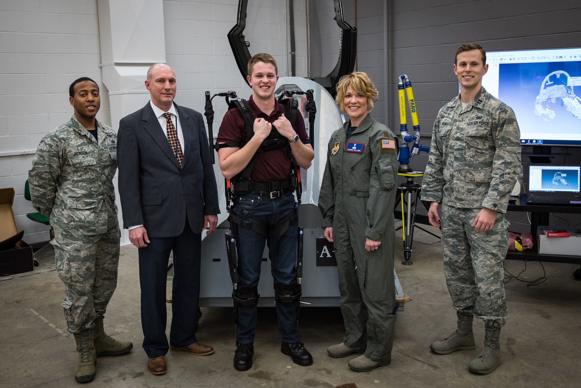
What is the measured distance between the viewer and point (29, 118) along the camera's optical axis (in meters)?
4.74

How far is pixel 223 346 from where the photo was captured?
2.85 m

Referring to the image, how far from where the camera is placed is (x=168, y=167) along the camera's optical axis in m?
2.45

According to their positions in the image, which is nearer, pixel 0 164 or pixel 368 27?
pixel 0 164

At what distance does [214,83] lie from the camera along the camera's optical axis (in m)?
5.93

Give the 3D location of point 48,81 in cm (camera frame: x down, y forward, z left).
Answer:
(-109, 479, 236)

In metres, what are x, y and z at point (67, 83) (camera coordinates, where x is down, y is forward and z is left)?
(-1.10, 4.89, 2.22)

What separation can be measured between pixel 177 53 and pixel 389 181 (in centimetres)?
404

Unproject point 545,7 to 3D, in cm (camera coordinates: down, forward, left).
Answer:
(-165, 435, -225)

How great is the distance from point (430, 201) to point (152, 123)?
1.51 meters

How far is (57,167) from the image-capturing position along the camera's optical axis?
243 cm

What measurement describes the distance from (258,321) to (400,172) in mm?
1915

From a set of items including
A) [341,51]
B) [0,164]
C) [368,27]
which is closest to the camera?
[341,51]

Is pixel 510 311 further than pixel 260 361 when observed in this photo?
Yes

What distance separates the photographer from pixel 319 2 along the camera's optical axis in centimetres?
455

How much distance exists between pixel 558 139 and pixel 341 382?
261cm

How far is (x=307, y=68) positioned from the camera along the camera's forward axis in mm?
6188

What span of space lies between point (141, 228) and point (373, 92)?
1313 mm

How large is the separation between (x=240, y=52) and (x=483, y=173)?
2169mm

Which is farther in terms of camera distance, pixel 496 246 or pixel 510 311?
pixel 510 311

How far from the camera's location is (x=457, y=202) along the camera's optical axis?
8.09ft

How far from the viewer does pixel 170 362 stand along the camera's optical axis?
267 cm

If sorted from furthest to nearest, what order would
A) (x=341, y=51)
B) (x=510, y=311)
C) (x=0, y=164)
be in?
1. (x=0, y=164)
2. (x=341, y=51)
3. (x=510, y=311)
